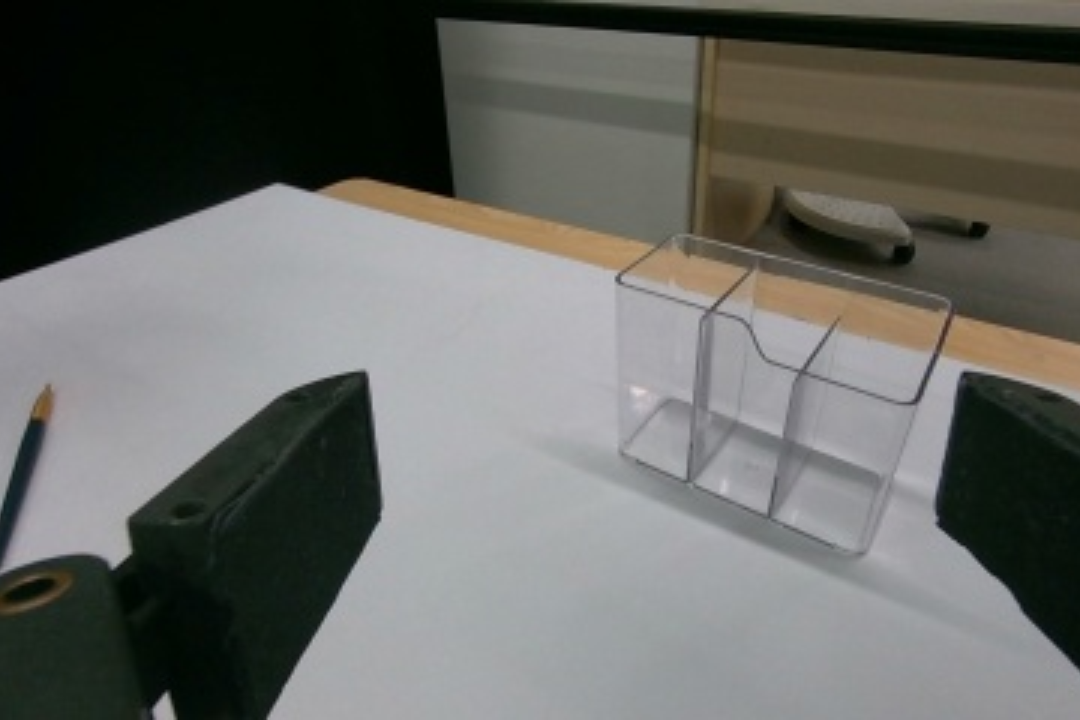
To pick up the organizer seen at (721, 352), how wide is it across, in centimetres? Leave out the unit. 12.2
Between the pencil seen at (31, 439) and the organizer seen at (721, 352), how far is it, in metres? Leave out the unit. 0.365
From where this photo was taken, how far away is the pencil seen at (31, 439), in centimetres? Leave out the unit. 34.5
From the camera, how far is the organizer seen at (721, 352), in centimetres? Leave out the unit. 26.4
